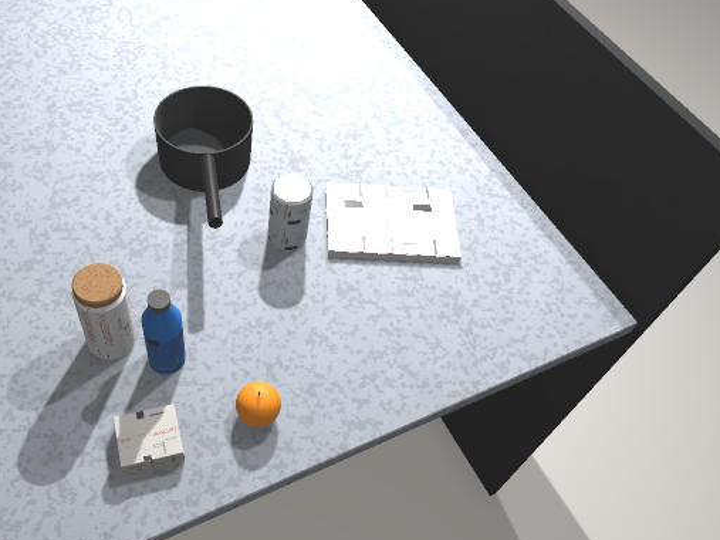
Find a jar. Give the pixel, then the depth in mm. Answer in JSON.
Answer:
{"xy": [104, 310], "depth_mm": 911}

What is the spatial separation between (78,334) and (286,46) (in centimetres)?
78.5

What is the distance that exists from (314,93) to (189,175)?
0.359m

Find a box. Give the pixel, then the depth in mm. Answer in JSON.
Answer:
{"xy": [148, 439], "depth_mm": 924}

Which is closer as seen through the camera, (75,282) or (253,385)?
(75,282)

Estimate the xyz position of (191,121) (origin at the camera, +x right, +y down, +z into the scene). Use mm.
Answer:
(-314, -276, 1303)

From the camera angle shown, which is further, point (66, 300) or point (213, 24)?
point (213, 24)

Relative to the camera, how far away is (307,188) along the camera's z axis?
3.634 ft

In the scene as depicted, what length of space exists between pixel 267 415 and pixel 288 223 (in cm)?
31.8

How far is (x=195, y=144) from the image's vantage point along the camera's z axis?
1292 mm

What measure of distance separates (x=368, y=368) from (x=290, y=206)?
27.4 cm

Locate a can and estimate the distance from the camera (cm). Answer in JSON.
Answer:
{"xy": [290, 212], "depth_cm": 110.0}

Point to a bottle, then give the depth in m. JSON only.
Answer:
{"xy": [164, 333], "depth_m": 0.927}

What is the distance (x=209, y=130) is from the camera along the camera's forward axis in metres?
1.319

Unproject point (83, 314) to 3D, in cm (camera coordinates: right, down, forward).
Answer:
(-36.9, 6.0, 92.0)

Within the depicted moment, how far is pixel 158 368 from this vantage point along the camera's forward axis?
1.004m

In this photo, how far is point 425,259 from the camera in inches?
47.62

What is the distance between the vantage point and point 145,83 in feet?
4.513

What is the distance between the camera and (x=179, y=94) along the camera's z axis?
1.242m

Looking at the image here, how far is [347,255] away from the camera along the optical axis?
1.188 meters

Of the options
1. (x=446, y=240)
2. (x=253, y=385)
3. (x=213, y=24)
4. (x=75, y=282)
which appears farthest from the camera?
(x=213, y=24)
